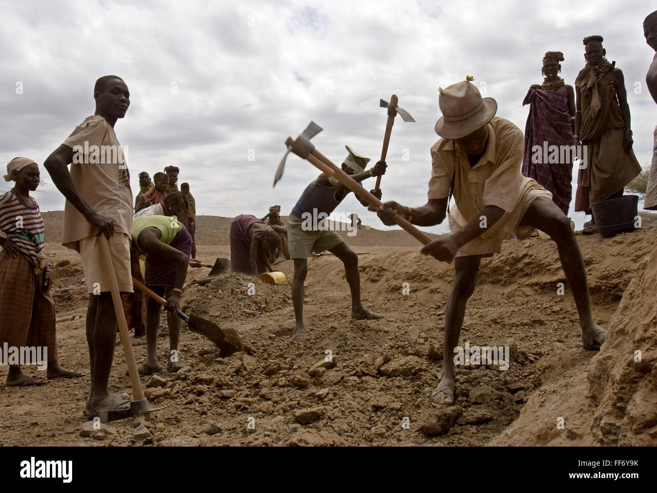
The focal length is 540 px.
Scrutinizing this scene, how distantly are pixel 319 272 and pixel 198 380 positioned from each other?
4817 millimetres

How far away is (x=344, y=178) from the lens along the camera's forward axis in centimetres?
266

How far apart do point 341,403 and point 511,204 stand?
1.43m

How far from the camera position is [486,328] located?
14.3 feet

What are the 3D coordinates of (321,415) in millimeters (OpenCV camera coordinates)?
(-38, 904, 2898)

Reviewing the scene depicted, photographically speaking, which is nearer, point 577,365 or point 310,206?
point 577,365

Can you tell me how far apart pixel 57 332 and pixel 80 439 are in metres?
4.50

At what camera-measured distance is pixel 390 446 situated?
248 cm

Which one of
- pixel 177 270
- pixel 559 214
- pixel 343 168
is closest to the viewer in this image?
pixel 559 214

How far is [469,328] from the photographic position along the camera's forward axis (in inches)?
171

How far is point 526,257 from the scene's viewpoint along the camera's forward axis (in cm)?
538

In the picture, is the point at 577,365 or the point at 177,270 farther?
the point at 177,270

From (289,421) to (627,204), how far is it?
13.0ft

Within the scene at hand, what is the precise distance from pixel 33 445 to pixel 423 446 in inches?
74.9

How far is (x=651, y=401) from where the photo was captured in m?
1.74

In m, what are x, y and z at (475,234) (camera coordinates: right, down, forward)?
(0.75, -0.06, 2.76)

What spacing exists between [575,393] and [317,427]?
4.10 ft

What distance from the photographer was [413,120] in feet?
12.4

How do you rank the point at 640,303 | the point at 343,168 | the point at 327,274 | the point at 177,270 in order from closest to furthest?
the point at 640,303 → the point at 177,270 → the point at 343,168 → the point at 327,274

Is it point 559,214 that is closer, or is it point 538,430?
point 538,430

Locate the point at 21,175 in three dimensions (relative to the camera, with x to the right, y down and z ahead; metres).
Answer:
(-2.33, -0.54, 4.12)

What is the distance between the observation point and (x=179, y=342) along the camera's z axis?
5326 millimetres

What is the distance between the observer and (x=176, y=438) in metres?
2.63
